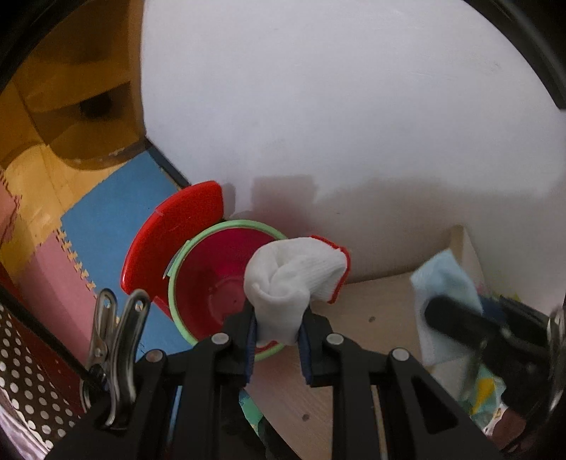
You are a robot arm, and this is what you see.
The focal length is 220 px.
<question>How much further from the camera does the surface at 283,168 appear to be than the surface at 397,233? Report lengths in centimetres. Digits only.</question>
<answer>7.2</answer>
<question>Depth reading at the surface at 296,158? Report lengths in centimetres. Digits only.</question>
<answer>35.9</answer>
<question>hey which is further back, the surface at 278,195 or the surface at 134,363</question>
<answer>surface at 278,195</answer>
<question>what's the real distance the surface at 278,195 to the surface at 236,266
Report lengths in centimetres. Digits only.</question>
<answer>20.5</answer>
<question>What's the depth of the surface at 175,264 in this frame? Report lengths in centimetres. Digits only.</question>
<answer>34.4</answer>
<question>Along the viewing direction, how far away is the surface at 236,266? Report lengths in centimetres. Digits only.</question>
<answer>53.8</answer>
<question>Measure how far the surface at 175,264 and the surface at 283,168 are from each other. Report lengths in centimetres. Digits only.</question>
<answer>26.4</answer>
